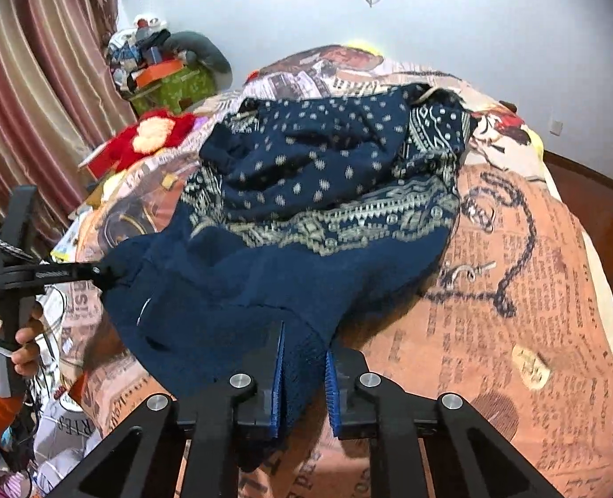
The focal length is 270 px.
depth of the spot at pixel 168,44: 112.0 centimeters
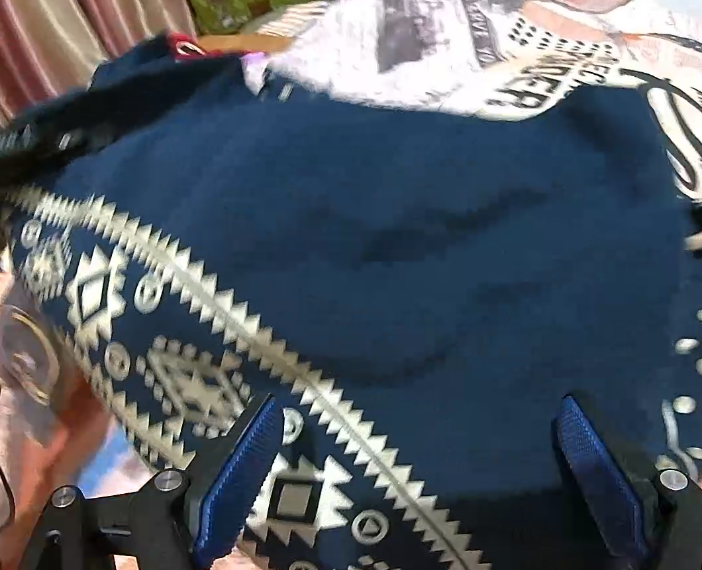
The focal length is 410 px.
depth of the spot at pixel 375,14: 43.2 centimeters
